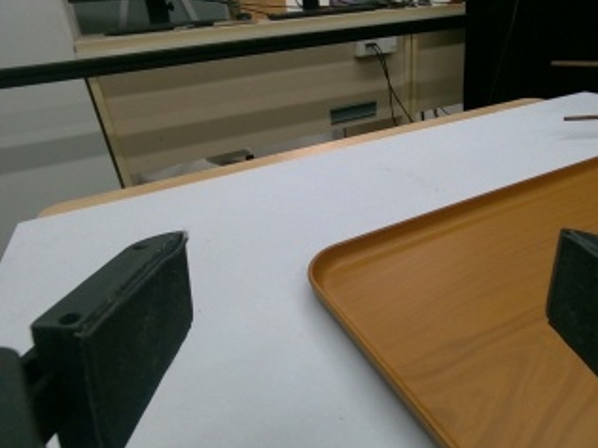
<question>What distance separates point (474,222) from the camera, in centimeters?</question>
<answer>30.9 cm.</answer>
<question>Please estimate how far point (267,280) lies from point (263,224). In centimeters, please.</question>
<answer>8.3 cm.</answer>
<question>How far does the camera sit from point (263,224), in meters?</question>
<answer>0.353 m.</answer>
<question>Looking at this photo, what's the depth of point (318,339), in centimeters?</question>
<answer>22.4 cm.</answer>
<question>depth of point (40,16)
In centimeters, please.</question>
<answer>115.1 cm.</answer>
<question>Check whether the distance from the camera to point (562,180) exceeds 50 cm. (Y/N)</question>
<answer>N.</answer>
